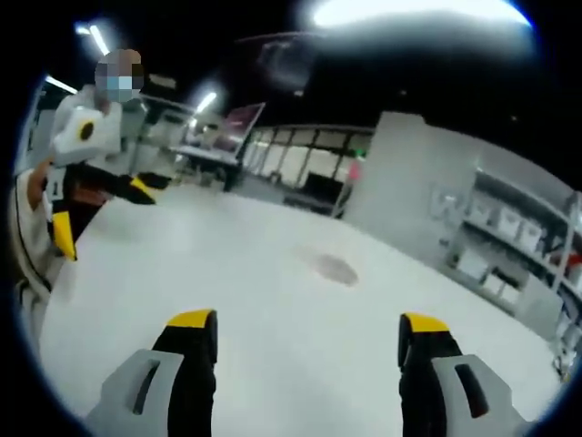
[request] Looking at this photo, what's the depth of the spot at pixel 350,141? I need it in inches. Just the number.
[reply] 143.8
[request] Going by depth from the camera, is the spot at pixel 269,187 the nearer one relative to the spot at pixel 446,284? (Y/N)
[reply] N
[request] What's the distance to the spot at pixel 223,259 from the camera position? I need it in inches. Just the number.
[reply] 10.2
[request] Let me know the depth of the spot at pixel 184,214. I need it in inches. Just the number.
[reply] 13.9
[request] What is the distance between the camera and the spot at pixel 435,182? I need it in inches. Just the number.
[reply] 85.2
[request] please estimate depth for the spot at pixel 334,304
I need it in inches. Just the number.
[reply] 10.1
